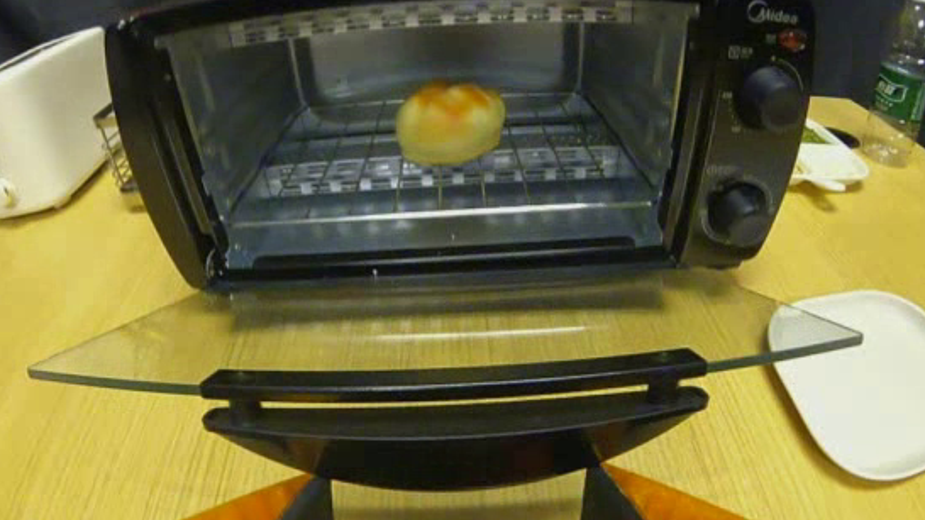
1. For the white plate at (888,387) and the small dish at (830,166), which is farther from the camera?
small dish
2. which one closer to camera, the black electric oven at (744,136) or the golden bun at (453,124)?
black electric oven
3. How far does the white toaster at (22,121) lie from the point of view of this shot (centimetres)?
33.8
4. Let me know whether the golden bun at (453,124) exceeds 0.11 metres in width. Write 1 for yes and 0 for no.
0
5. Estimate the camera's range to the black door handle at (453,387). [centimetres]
11.6
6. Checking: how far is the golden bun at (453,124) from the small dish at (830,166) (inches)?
12.4
